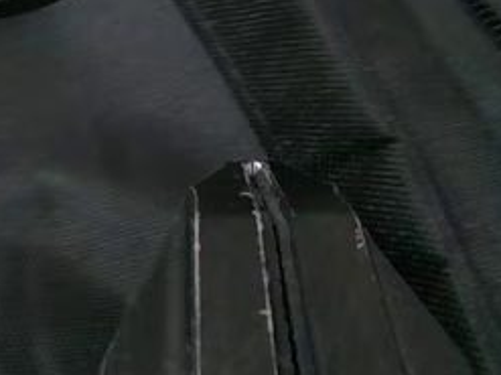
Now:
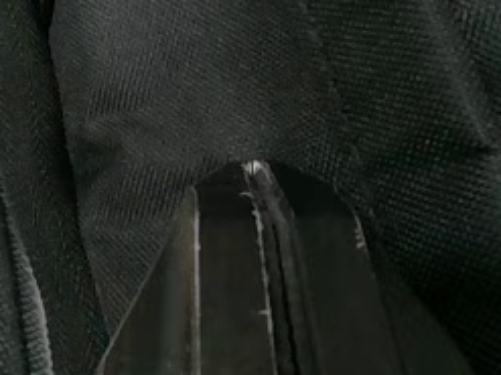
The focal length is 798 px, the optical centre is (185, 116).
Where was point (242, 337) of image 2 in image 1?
on the gripper
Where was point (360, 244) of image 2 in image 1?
on the gripper
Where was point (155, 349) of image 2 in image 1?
on the gripper
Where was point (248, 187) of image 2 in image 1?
on the gripper
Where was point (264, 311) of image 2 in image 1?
on the gripper
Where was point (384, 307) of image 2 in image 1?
on the gripper
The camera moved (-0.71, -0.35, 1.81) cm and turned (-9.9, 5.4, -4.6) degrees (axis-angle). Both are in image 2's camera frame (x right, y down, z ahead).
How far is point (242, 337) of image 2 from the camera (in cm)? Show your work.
Match in image 1: it moves with the camera, so can't triangulate
Estimated depth ≈ 6.6 cm
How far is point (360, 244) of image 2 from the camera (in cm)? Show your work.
Match in image 1: it moves with the camera, so can't triangulate
Estimated depth ≈ 7.4 cm
